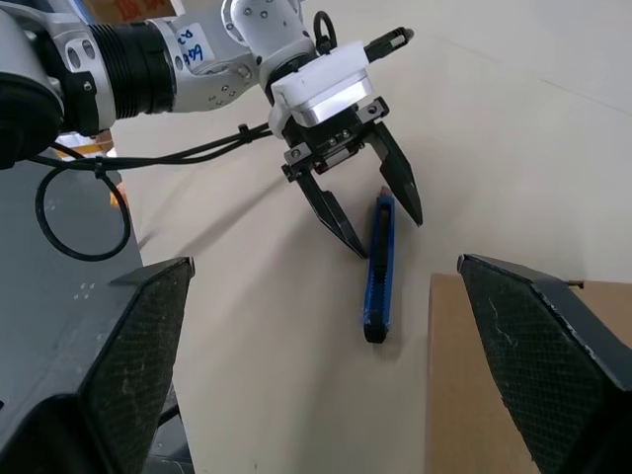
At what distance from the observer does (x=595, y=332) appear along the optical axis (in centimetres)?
6.2

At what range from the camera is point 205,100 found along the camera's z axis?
0.274 meters

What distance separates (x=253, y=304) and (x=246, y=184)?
0.128 meters

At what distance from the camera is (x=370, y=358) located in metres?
0.224

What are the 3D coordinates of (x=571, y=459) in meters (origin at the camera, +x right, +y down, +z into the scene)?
(0.041, 0.035, 0.061)

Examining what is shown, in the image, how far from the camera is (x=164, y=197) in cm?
37.5

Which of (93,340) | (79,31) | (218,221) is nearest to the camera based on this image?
(93,340)

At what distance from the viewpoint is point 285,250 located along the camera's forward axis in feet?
0.965

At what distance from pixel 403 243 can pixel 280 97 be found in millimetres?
124

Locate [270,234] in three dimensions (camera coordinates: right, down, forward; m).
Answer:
(-0.031, -0.001, 0.309)

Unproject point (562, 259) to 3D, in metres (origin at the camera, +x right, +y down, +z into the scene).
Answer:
(0.152, 0.015, 0.234)

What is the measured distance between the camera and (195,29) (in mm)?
247

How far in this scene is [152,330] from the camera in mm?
74

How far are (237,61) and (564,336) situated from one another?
0.249m

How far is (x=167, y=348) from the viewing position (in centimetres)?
8.2

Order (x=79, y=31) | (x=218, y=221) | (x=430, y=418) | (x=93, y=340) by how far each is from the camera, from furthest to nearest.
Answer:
(x=218, y=221)
(x=79, y=31)
(x=430, y=418)
(x=93, y=340)

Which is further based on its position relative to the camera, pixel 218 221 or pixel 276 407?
pixel 218 221

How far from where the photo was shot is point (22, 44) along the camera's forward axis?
0.668ft

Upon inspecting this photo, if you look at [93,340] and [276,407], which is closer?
[93,340]

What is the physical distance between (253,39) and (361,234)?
0.478 feet

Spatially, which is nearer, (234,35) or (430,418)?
(430,418)

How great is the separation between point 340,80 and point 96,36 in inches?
5.67

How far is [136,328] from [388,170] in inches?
8.79
